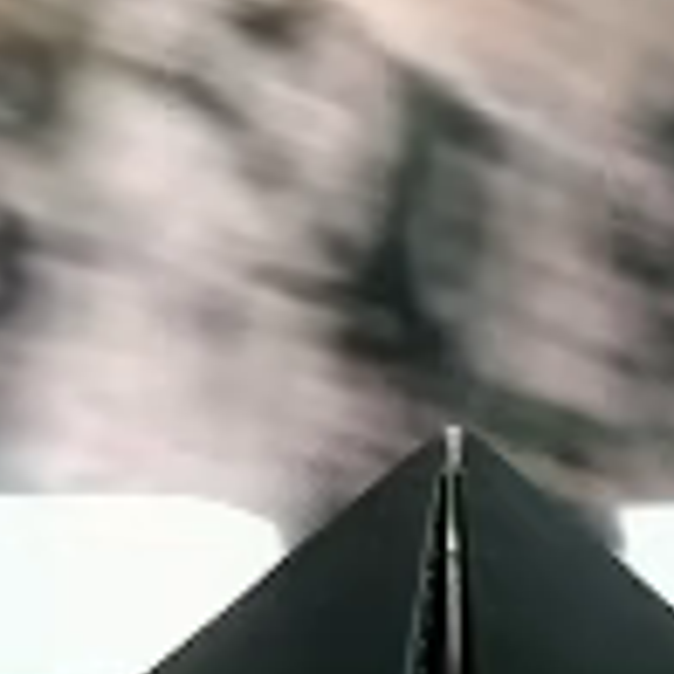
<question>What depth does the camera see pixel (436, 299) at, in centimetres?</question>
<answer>The camera is 52.6 centimetres from pixel (436, 299).</answer>
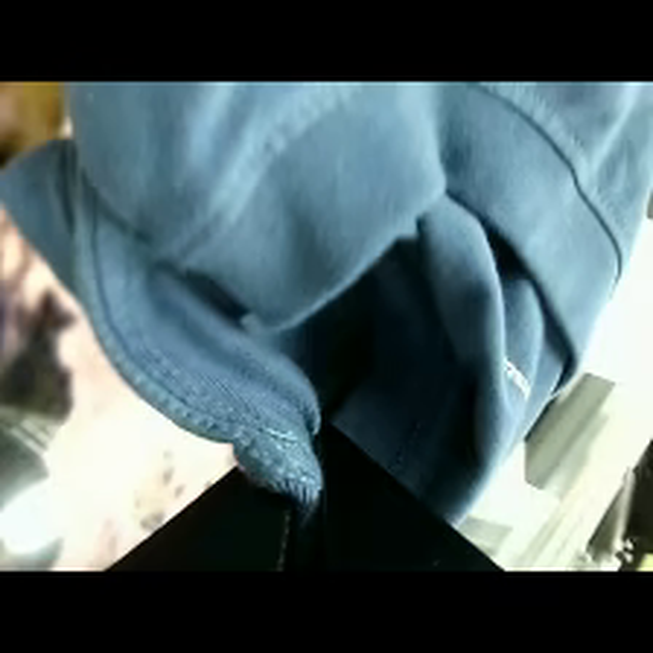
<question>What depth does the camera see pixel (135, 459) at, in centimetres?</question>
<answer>The camera is 17.5 centimetres from pixel (135, 459).</answer>
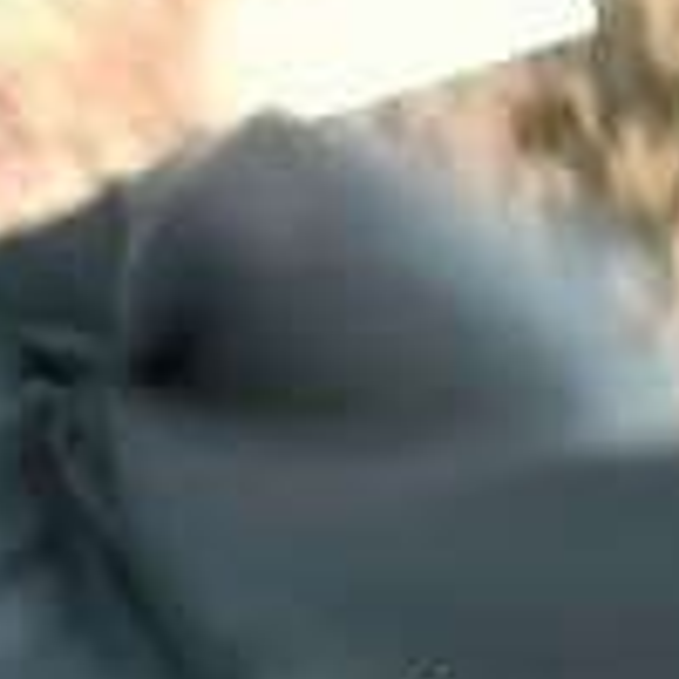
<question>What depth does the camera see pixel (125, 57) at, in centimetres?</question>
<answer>The camera is 50.9 centimetres from pixel (125, 57).</answer>
